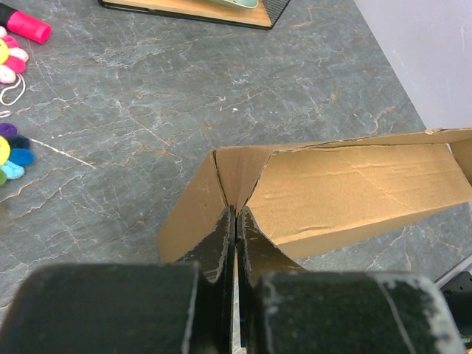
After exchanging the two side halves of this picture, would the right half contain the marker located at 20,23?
Yes
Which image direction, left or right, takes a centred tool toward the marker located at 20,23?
Left
